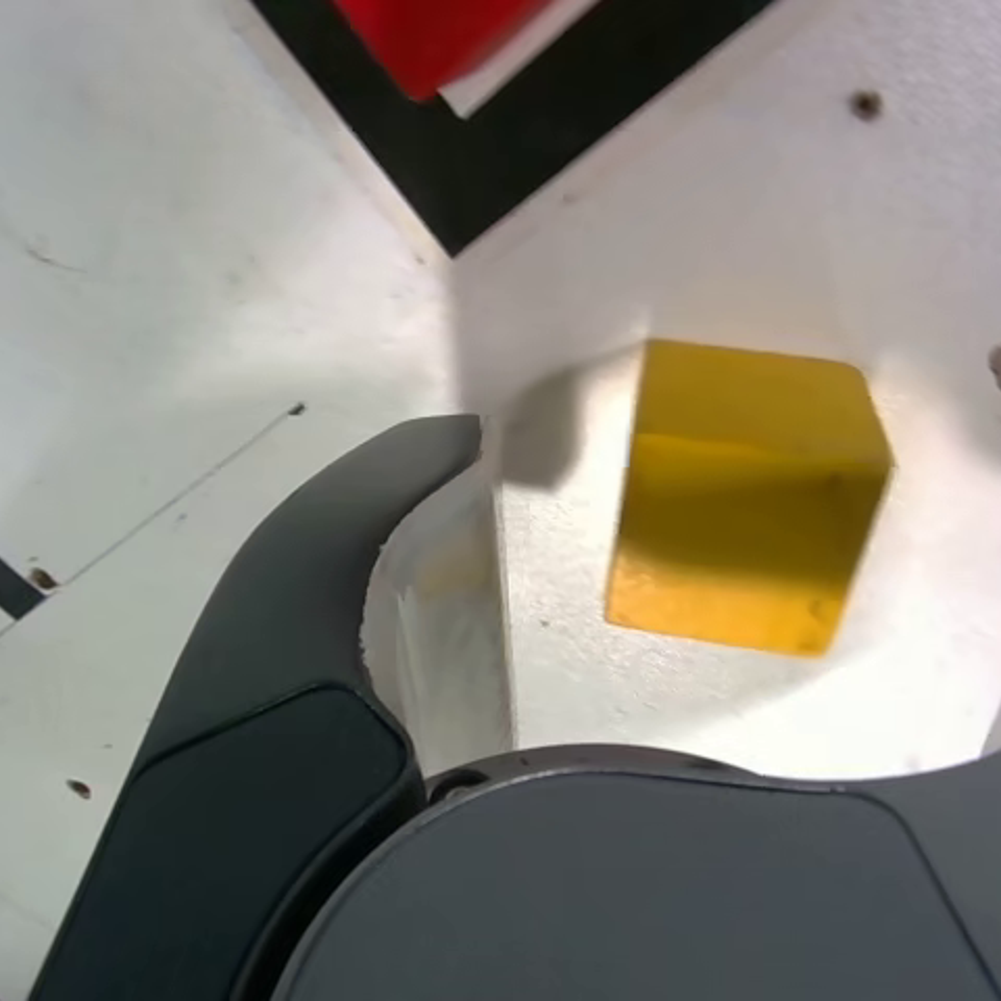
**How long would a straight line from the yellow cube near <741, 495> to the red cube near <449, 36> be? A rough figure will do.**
8 centimeters

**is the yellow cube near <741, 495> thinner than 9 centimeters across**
yes

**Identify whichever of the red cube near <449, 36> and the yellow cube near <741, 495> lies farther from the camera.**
the yellow cube

